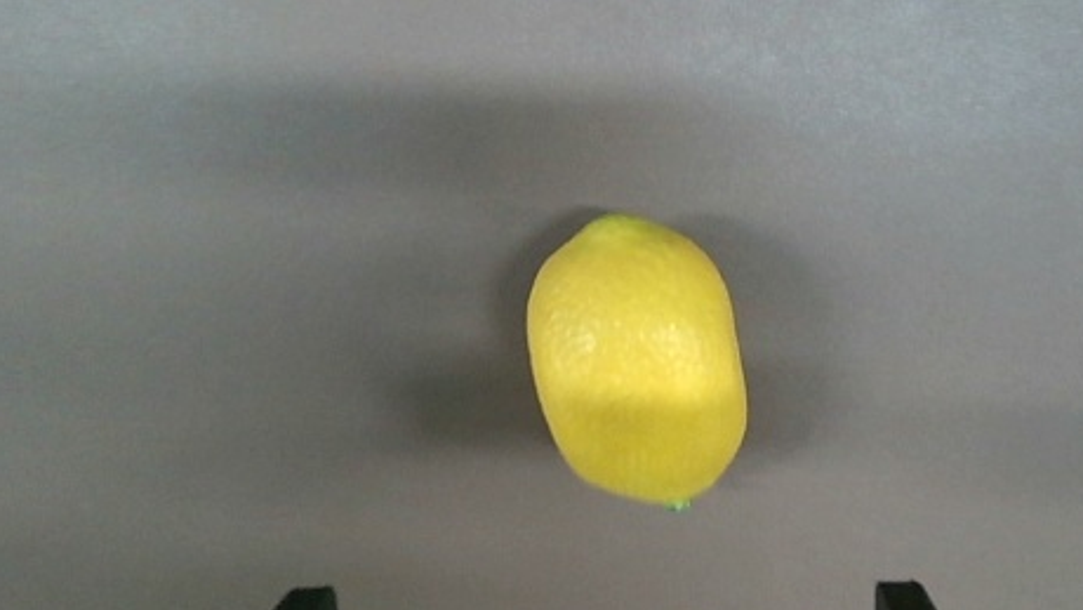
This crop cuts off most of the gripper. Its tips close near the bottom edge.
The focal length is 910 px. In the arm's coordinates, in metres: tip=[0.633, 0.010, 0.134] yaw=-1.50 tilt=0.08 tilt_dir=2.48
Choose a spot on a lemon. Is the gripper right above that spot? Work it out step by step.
Lemon: at (636, 359)
Going straight down, the gripper lands at: (644, 429)
Offset right in the image ≈ -0.002 m
Offset up in the image ≈ 0.019 m
Image right, in the arm's axes = (cos(yaw), sin(yaw)) = (cos(-1.50), sin(-1.50)) = (0.071, -0.997)
Image up, in the arm's axes = (-sin(yaw), cos(yaw)) = (0.997, 0.071)
Move = offset right · image right + offset up · image up = -0.002 · (0.071, -0.997) + 0.019 · (0.997, 0.071) = (0.019, 0.003) m
New position = tip + move = (0.633, 0.010) + (0.019, 0.003) = (0.652, 0.013) m
Distance to move = √(0.019² + 0.003²) = 0.019 m
Lined up (within 0.02 m)? 0.019 < 0.02, so yes
